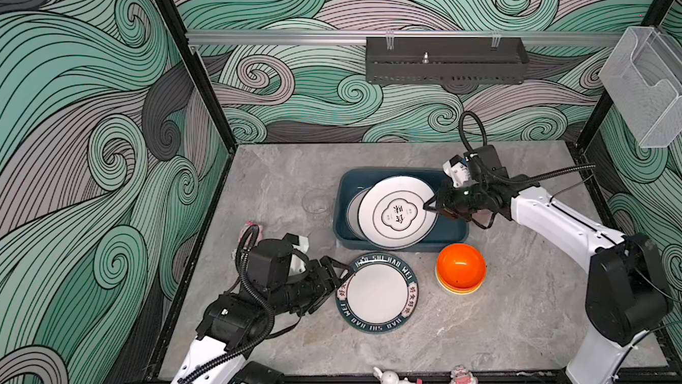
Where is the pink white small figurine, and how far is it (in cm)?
(463, 381), 74.7 cm
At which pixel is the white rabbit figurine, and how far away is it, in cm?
(390, 381), 75.2 cm
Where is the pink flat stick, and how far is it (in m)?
(418, 383), 0.743 m
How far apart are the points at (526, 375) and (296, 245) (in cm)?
58.2
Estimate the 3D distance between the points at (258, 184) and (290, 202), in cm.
12.7
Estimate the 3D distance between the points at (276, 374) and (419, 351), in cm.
31.5
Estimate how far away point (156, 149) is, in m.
0.897
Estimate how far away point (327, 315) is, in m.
0.878
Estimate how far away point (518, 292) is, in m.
0.918
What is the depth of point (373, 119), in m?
1.208
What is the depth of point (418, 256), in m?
0.980
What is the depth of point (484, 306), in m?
0.891
